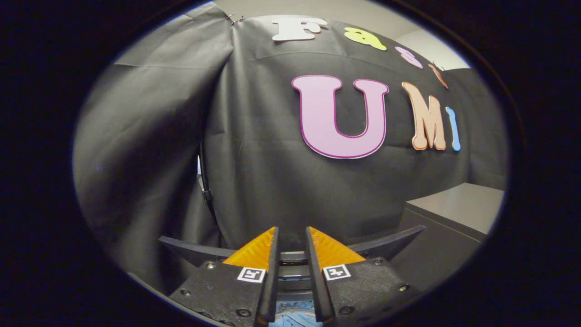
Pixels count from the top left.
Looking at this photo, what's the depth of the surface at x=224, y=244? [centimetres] The camera is 38.6 centimetres from the surface at x=224, y=244.
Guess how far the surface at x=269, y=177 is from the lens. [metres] The camera is 0.421 metres from the surface at x=269, y=177.
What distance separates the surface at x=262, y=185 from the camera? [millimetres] Roughly 421 millimetres from the viewpoint.
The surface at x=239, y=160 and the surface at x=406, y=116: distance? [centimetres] ~56.1 centimetres
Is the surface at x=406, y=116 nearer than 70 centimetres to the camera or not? yes
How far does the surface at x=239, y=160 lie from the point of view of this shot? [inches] Its depth is about 15.5 inches.
